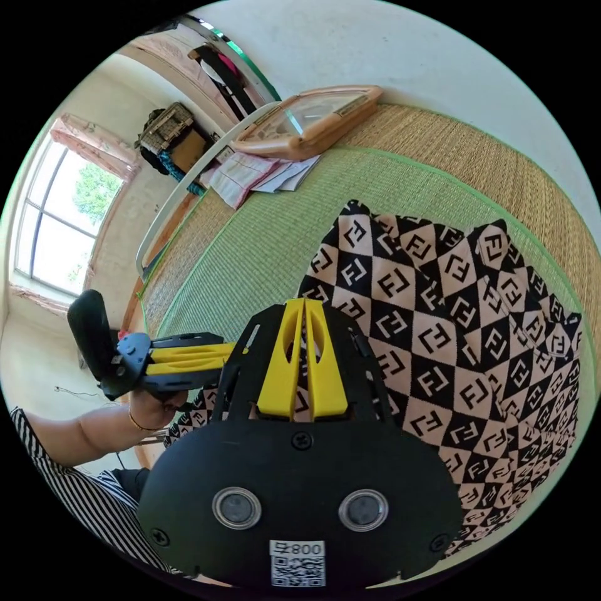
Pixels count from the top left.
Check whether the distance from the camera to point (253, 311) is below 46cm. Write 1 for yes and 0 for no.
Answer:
1
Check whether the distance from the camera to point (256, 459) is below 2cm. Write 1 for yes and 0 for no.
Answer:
0
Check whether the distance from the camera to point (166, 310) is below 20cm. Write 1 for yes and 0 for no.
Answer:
0
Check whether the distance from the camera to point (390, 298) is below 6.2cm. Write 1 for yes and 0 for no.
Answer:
0
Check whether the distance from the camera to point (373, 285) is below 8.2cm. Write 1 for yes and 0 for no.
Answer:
0
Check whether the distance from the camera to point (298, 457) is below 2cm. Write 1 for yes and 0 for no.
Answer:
0
